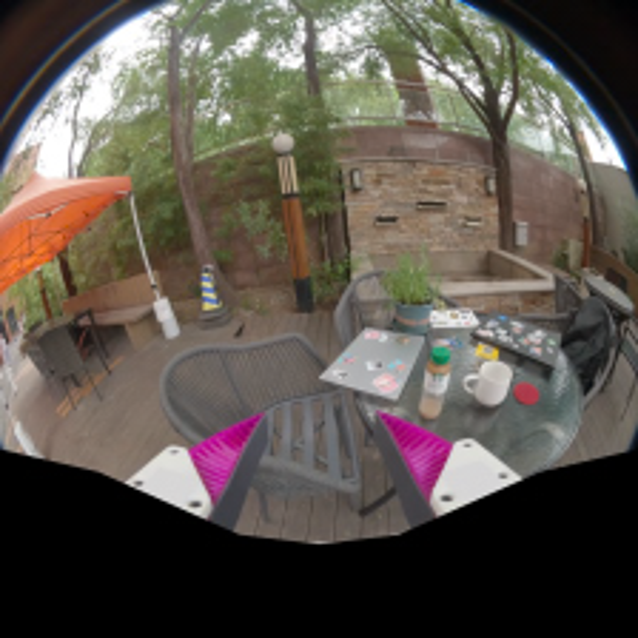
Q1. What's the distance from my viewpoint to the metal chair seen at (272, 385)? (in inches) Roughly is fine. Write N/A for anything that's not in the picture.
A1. 40 inches

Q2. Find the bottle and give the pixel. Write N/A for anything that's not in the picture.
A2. (437, 377)

